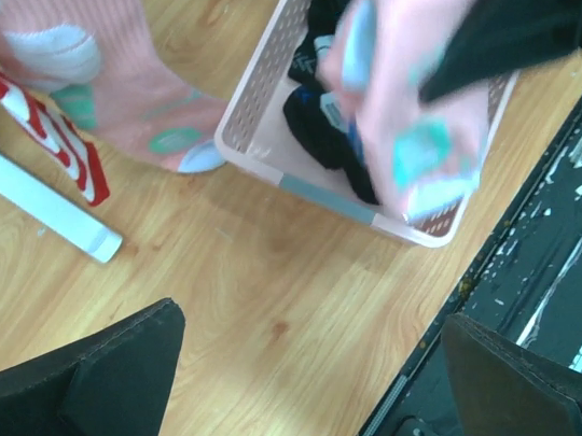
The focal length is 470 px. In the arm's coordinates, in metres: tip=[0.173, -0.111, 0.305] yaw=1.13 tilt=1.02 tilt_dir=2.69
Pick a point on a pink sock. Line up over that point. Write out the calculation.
Pink sock: pixel (70, 45)
Going straight down, the gripper lands at: (303, 324)
Gap right in the picture: about -0.122 m
Gap up in the picture: about 0.135 m
Picture right, in the arm's axes = (cos(yaw), sin(yaw)) = (cos(1.13), sin(1.13)) = (0.427, 0.904)
Picture up, in the arm's axes = (-sin(yaw), cos(yaw)) = (-0.904, 0.427)
Move = gap right * picture right + gap up * picture up = -0.122 * (0.427, 0.904) + 0.135 * (-0.904, 0.427) = (-0.174, -0.053) m
Goal = tip + move = (0.173, -0.111) + (-0.174, -0.053) = (-0.001, -0.164) m
Length of the move = sqrt((-0.174)^2 + (-0.053)^2) = 0.182 m
Already lined up (within 0.02 m)? 0.182 >= 0.02, so no
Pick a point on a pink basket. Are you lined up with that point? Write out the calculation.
Pink basket: pixel (254, 140)
Going straight down, the gripper lands at: (303, 324)
Gap right in the picture: about -0.053 m
Gap up in the picture: about 0.177 m
Picture right, in the arm's axes = (cos(yaw), sin(yaw)) = (cos(1.13), sin(1.13)) = (0.427, 0.904)
Picture up, in the arm's axes = (-sin(yaw), cos(yaw)) = (-0.904, 0.427)
Move = gap right * picture right + gap up * picture up = -0.053 * (0.427, 0.904) + 0.177 * (-0.904, 0.427) = (-0.183, 0.028) m
Goal = tip + move = (0.173, -0.111) + (-0.183, 0.028) = (-0.010, -0.083) m
Length of the move = sqrt((-0.183)^2 + 0.028^2) = 0.185 m
Lined up (within 0.02 m)? 0.185 >= 0.02, so no
